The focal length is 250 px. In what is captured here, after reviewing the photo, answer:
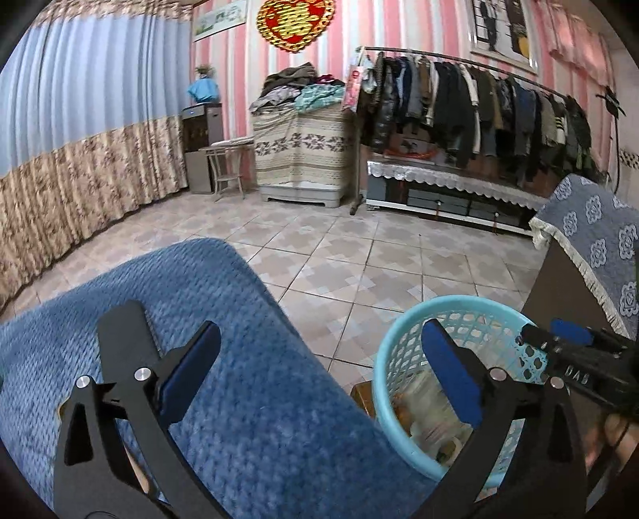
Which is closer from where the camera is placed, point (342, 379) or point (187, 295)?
point (187, 295)

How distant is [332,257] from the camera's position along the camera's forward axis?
1.336 metres

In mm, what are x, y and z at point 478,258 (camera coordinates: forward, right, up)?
(1327, 1002, -26)

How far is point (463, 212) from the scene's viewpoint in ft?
5.586

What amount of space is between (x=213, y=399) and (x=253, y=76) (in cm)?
274.5

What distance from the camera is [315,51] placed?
1724 mm

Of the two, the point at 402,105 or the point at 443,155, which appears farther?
the point at 443,155

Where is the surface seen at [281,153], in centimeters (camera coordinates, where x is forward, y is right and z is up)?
(185.2, -30.1, 80.5)

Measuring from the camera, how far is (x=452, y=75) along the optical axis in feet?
3.852

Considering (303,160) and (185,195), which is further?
(185,195)

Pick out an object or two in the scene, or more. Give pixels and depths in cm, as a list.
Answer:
- light blue plastic basket (459, 302): 28.1 cm
- clothes rack (479, 100): 114.7 cm

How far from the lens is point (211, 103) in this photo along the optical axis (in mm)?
2098

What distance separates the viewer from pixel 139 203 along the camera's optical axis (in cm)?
210.5

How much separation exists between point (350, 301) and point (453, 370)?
97.3 centimetres

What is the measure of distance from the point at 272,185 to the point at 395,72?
134.7 centimetres

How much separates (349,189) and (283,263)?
3.613ft

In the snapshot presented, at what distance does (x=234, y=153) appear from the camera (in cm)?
226.9

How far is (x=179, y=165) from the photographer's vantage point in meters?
2.407
